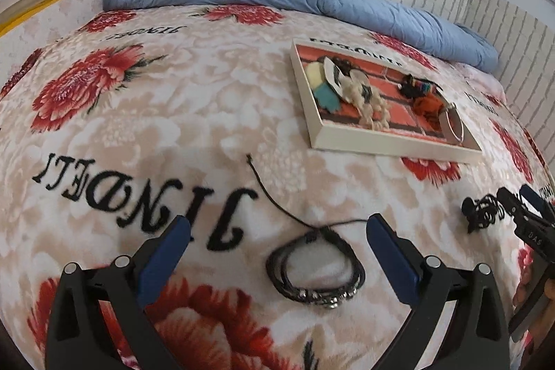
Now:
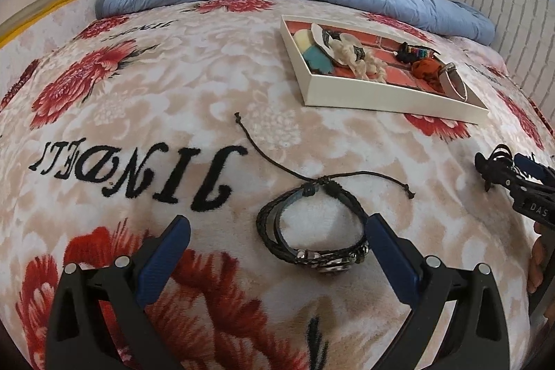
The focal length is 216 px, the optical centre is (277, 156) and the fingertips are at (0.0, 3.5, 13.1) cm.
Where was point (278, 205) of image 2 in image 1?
[285, 251]
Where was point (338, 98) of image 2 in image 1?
[343, 144]
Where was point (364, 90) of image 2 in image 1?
[368, 139]
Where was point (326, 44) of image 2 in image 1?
[336, 81]
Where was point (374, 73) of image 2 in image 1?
[378, 112]
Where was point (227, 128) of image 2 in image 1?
[238, 168]
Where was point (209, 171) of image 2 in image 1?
[222, 213]
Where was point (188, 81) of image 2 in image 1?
[199, 108]
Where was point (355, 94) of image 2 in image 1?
[359, 142]
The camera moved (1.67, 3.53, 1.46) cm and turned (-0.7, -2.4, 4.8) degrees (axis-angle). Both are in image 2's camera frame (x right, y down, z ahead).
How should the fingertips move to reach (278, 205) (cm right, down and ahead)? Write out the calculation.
Same point in image 1: (285, 251)
Lens distortion: too large to triangulate
Depth ~ 13.2 cm
Right of the camera = (x - centre x) * depth / focal length = (278 - 277) * 13.2 / 216 = 0.1 cm
Down from the camera = (y - centre y) * depth / focal length = (205 - 156) * 13.2 / 216 = 3.0 cm
From the fingertips = (right, down, depth) - fingertips = (0.1, 3.0, 13.2) - (0.0, 3.5, 13.1) = (0.1, -0.5, 0.1) cm
Between the fingers? yes
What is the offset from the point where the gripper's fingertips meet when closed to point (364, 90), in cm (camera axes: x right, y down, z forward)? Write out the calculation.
Same point in image 1: (368, 139)
Lens distortion: too large to triangulate
Depth ~ 19.1 cm
Right of the camera ~ 8.6 cm
Down from the camera ~ -6.5 cm
From the fingertips = (right, down, depth) - fingertips = (8.6, -6.5, 19.1) - (0.0, 3.5, 13.1) = (8.6, -10.0, 6.0) cm
Between the fingers? no
